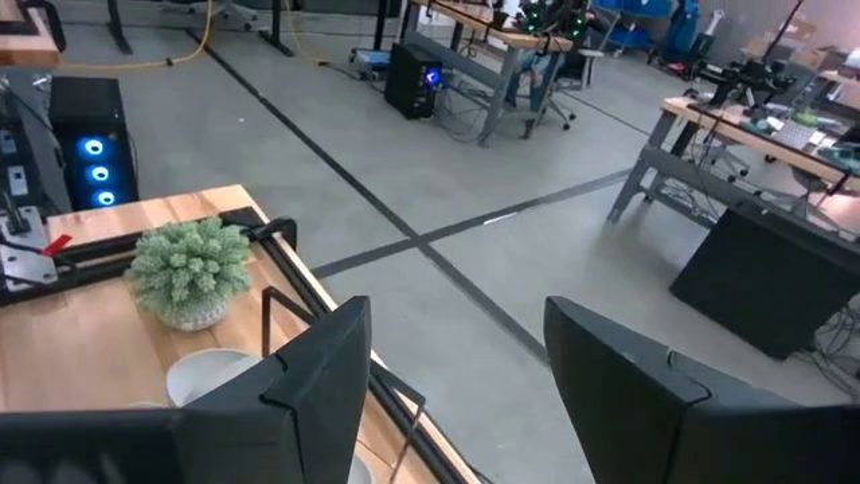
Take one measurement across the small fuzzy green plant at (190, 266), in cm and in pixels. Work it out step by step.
Physical span ≈ 11.4 cm
Edge pixels: (174, 224), (206, 307)
Span in pixels = √((206 − 174)² + (307 − 224)²) = 89 px
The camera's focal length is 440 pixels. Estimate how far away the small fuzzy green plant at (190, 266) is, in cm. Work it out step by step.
Distance = focal length × physical span / span in pixels = 440 × 11.4 / 89 = 56.4 cm
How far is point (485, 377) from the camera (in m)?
1.755
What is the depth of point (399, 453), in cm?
49.0
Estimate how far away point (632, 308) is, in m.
2.311
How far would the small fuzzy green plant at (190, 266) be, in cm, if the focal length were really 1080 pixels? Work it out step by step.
Distance = focal length × physical span / span in pixels = 1080 × 11.4 / 89 = 138.3 cm
